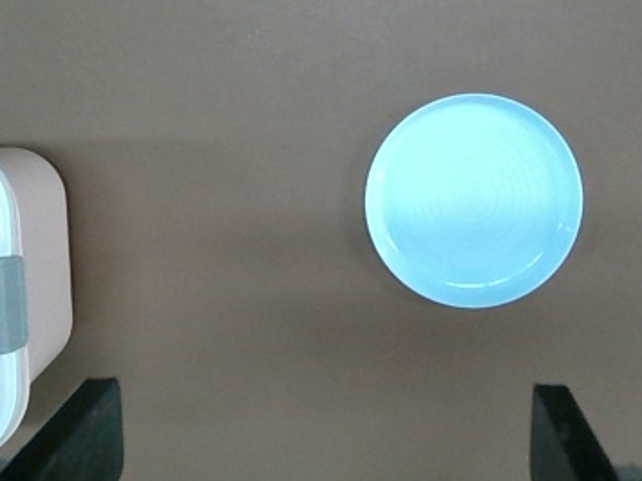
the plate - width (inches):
7.2
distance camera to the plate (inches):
23.9
